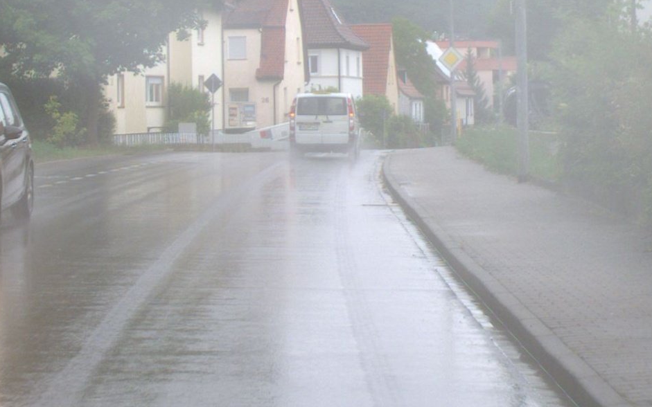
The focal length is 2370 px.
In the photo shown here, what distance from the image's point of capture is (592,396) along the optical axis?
38.3 ft

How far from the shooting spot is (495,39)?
72.7m

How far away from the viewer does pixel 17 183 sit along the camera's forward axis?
2569 cm

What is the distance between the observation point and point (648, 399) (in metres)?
11.0

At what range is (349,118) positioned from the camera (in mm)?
64377
